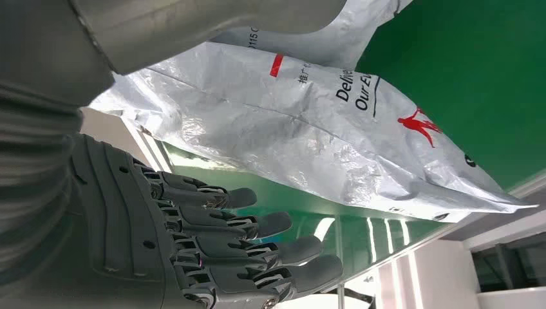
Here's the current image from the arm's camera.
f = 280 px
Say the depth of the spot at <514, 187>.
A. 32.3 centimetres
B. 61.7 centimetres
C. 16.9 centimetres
B
